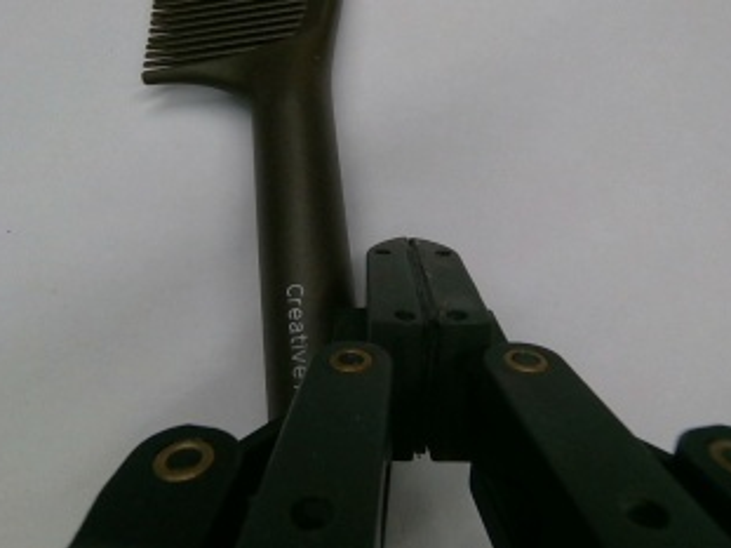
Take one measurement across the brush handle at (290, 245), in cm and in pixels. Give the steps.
Actual span ≈ 1.6 cm
Endpoints: (258, 247), (347, 242)
Apparent span = √((347 - 258)² + (247 - 242)²) = 89 px
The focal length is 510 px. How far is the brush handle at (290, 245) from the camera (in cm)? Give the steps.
Distance = focal length × actual span / apparent span = 510 × 1.6 / 89 = 9.2 cm
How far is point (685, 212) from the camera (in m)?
0.12
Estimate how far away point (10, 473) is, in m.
0.10
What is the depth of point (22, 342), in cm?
10.7
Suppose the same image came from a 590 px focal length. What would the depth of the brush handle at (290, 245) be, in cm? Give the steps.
Distance = focal length × actual span / apparent span = 590 × 1.6 / 89 = 10.6 cm
